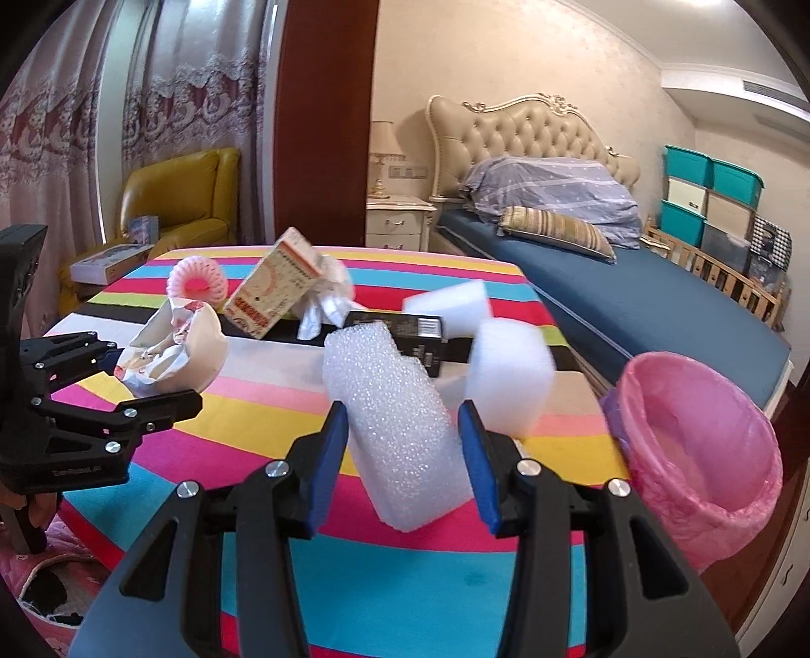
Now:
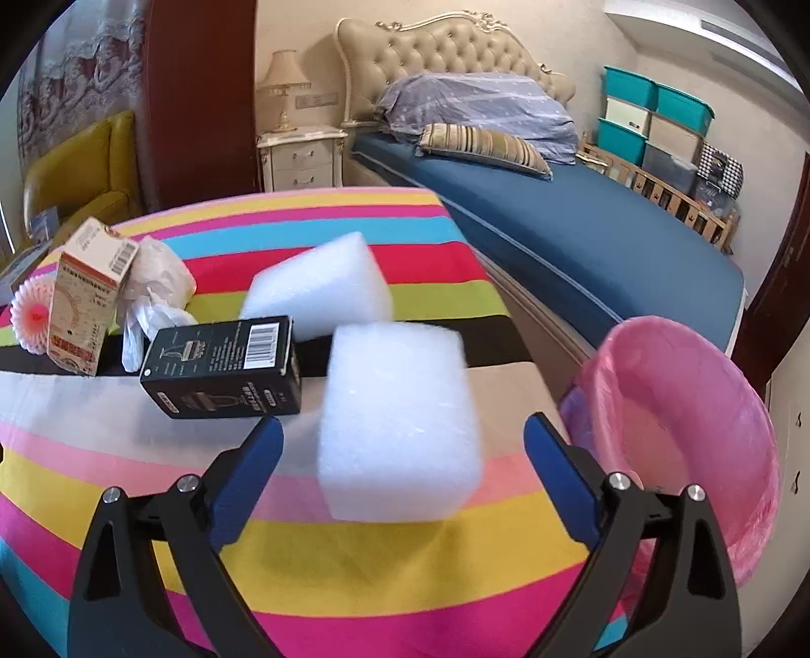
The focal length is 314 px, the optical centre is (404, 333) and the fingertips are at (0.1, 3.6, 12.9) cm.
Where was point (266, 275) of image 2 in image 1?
[416, 298]
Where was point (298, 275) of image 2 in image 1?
[442, 298]
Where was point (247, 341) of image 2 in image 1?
[418, 324]
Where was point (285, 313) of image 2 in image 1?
[438, 315]
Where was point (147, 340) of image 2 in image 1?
[327, 320]
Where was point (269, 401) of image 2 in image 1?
[426, 362]
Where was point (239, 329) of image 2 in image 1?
[411, 318]
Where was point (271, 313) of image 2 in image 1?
[429, 315]
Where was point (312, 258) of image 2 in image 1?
[451, 291]
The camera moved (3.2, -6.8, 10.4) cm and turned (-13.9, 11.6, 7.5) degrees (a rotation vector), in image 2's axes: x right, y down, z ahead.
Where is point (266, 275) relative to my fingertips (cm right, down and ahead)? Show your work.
Match in image 1: (416, 298)
Lens distortion: too large to triangulate
Estimated depth ≈ 18.5 cm
Right of the camera ≈ -8.9 cm
Down from the camera ≈ -3.7 cm
From the fingertips = (right, down, depth) - fingertips = (-8.9, -3.7, 18.5) - (0.1, 3.6, 12.9) = (-9.0, -7.3, 5.6) cm
If I closed now, would that point be between the fingertips? no
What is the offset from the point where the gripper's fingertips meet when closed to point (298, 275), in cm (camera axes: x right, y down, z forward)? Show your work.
Match in image 1: (442, 298)
Lens distortion: too large to triangulate
Estimated depth ≈ 16.6 cm
Right of the camera ≈ -5.9 cm
Down from the camera ≈ -3.2 cm
From the fingertips = (right, down, depth) - fingertips = (-5.9, -3.2, 16.6) - (0.1, 3.6, 12.9) = (-6.0, -6.8, 3.7) cm
If I closed now, would that point be between the fingertips? no
